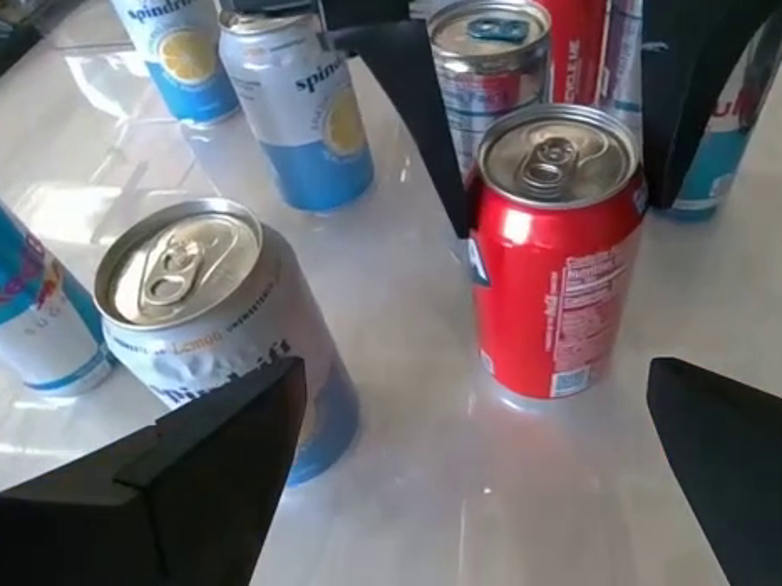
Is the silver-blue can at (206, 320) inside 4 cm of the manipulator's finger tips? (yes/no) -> No.
